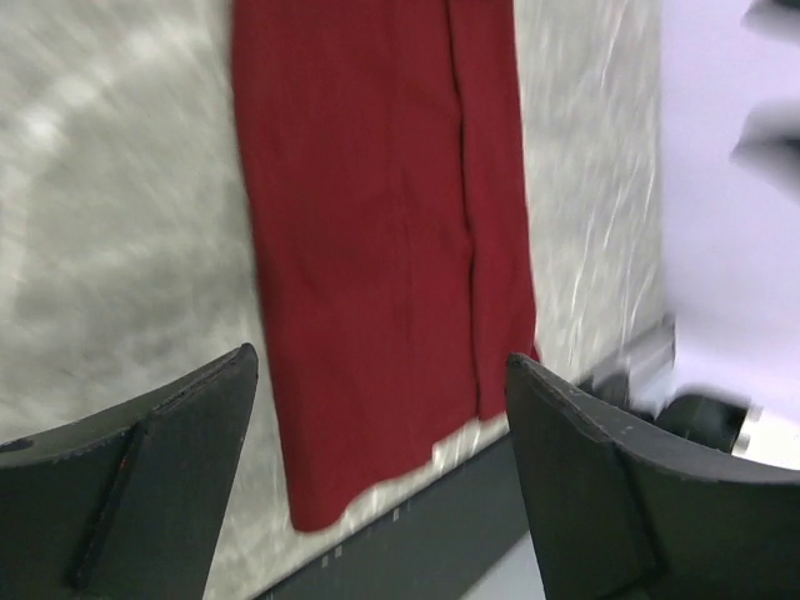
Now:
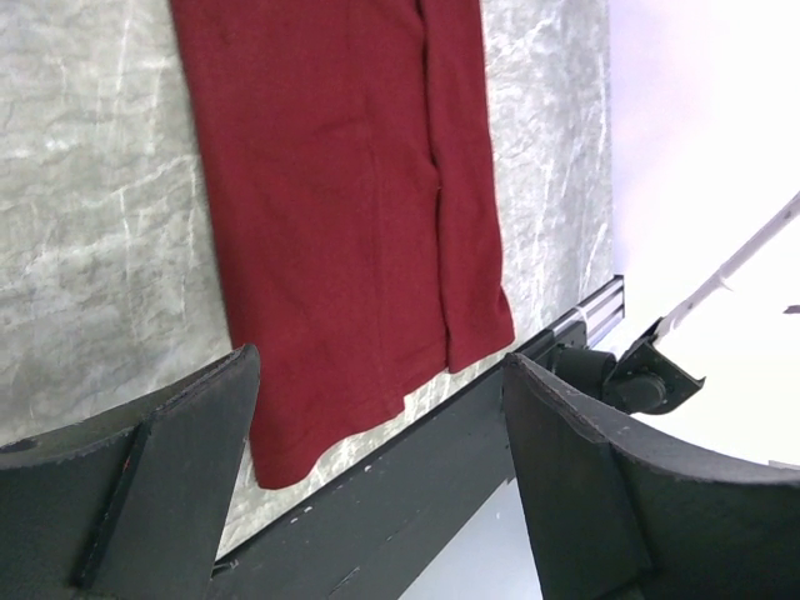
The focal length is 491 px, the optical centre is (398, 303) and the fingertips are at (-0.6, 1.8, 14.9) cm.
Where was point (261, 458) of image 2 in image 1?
[294, 502]
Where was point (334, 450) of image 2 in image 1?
[364, 497]
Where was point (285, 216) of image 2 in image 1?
[322, 289]
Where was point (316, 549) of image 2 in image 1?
[346, 590]
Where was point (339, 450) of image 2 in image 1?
[369, 498]
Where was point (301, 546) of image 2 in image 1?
[331, 589]
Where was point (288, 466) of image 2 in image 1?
[318, 510]
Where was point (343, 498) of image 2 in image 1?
[371, 543]
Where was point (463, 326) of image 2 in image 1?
[494, 379]
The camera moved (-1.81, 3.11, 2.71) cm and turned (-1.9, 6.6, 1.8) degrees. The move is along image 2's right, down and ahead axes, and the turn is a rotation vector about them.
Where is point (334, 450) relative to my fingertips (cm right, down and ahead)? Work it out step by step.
Match in image 1: (364, 497)
Lens distortion: small
Without the rotation = (364, 497) rotated by (1.9, -6.6, -1.8) degrees = (313, 483)
Shift in y = 483 - 450 = 33 px
Pixels from centre = 483 - 303 = 180 px
Depth = (focal length * move down - pixels from centre * move ahead) / shift = (491 * 3.11 - 180 * 2.71) / 33 = (1527.01 - 487.8) / 33 = 1039.21 / 33 = 31.5 cm
Right of the camera = (x - centre x) * depth / focal length = (334 - 398) * 31.5 / 491 = -4.1 cm
Down from the camera = (y - centre y) * depth / focal length = (450 - 303) * 31.5 / 491 = 9.4 cm
Offset = (right, down, depth) - fingertips = (-4.1, 9.4, 31.5) - (-0.6, 1.8, 14.9) = (-3.5, 7.6, 16.6) cm
Between the fingers? no
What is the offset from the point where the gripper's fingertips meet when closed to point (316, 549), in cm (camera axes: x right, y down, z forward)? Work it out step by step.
Match in image 1: (346, 590)
Lens distortion: small
Without the rotation = (346, 590) rotated by (1.9, -6.6, -1.8) degrees = (298, 576)
Shift in y = 576 - 549 = 27 px
Pixels from centre = 576 - 303 = 273 px
Depth = (focal length * move down - pixels from centre * move ahead) / shift = (491 * 3.11 - 273 * 2.71) / 27 = (1527.01 - 739.83) / 27 = 787.18 / 27 = 29.2 cm
Right of the camera = (x - centre x) * depth / focal length = (316 - 398) * 29.2 / 491 = -4.9 cm
Down from the camera = (y - centre y) * depth / focal length = (549 - 303) * 29.2 / 491 = 14.6 cm
Offset = (right, down, depth) - fingertips = (-4.9, 14.6, 29.2) - (-0.6, 1.8, 14.9) = (-4.3, 12.8, 14.3) cm
Between the fingers? no
